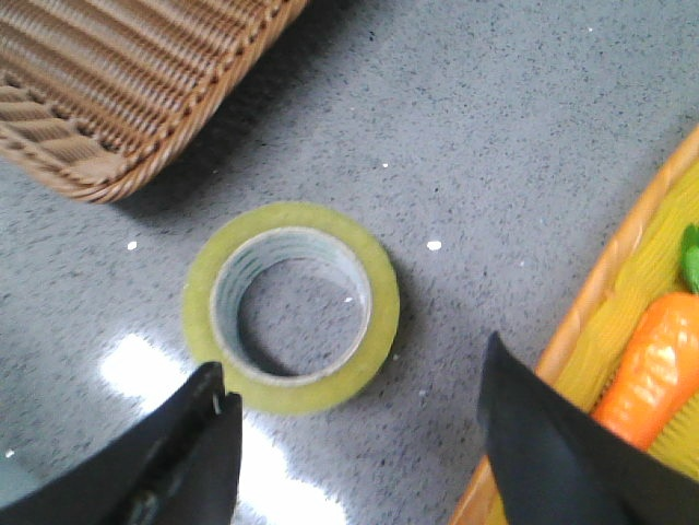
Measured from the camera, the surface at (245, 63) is 29.0 centimetres away.
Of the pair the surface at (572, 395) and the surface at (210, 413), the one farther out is the surface at (572, 395).
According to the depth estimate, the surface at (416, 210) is 33.5 centimetres from the camera.
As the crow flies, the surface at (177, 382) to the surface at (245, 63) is 18.1 centimetres.
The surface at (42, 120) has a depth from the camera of 31.8 centimetres.
